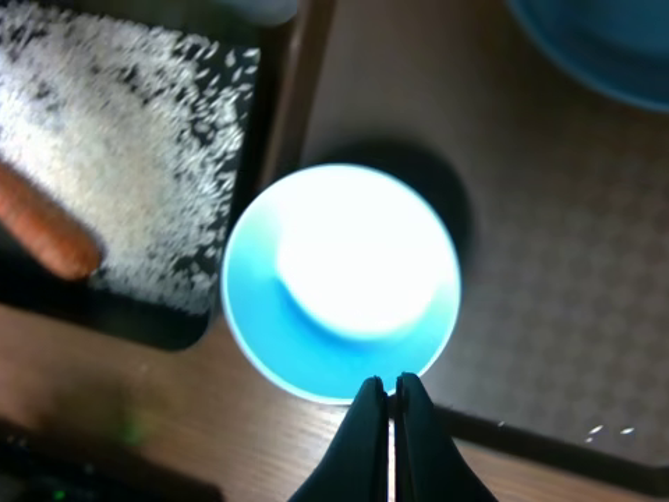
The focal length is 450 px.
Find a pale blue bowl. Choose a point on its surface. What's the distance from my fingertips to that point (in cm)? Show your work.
Where the fingertips would meet: pixel (380, 415), depth ≈ 9.5 cm
Pale blue bowl: pixel (317, 361), depth ≈ 25.6 cm
Forward = object depth - fingertip depth = 25.6 - 9.5 = 16.1 cm
Right of the fingertips ≈ -3.6 cm
Down from the fingertips ≈ 2.9 cm
Total distance = sqrt(forward^2 + right^2 + down^2) = sqrt(16.1^2 + (-3.6)^2 + 2.9^2) = 16.8 cm
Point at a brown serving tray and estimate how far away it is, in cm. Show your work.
Pixel: (647, 225)
Opposite edges: (479, 442), (581, 87)
Apparent size = sqrt((581 - 479)^2 + (442 - 87)^2) = 369 px
Actual size ≈ 21.0 cm
Distance = focal length * actual size / apparent size = 450 * 21.0 / 369 = 25.6 cm
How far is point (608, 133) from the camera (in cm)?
24.6
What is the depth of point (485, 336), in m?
0.27
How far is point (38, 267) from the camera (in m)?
0.30
